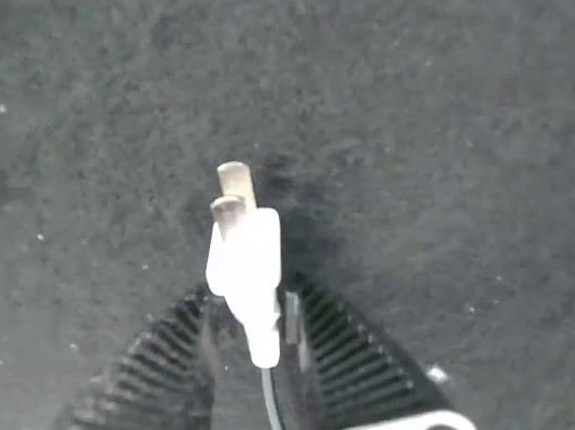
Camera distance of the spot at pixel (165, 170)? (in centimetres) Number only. 11.7
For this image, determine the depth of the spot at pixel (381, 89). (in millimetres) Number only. 105
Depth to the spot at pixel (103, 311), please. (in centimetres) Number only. 13.8
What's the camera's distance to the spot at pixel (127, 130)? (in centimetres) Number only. 11.3
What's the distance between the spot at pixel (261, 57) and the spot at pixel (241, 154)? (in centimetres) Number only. 2.2
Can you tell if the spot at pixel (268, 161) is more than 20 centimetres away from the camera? no
